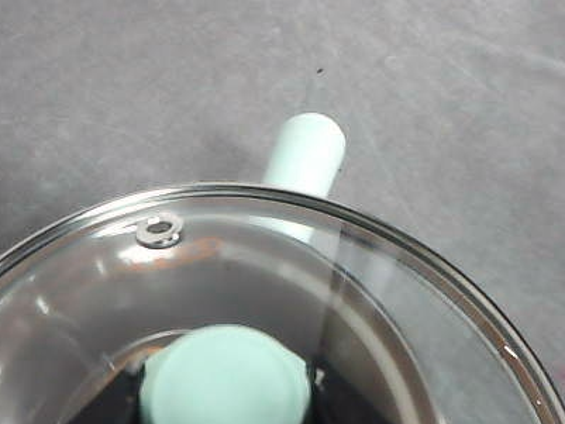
* **the spot at pixel (127, 282) to the spot at pixel (130, 407) depth separation:** 76 millimetres
* **the spot at pixel (147, 135) observed depth:** 430 millimetres
* **the lid located at (230, 352) depth from viewpoint:** 113 millimetres
* **nearest to cam (the spot at pixel (351, 189)|the spot at pixel (44, 378)):** the spot at pixel (44, 378)
* **the spot at pixel (179, 68) compared to the spot at pixel (10, 185), nearer:** the spot at pixel (10, 185)
* **the spot at pixel (351, 189) ↔ the lid located at (230, 352) distance:** 327 millimetres
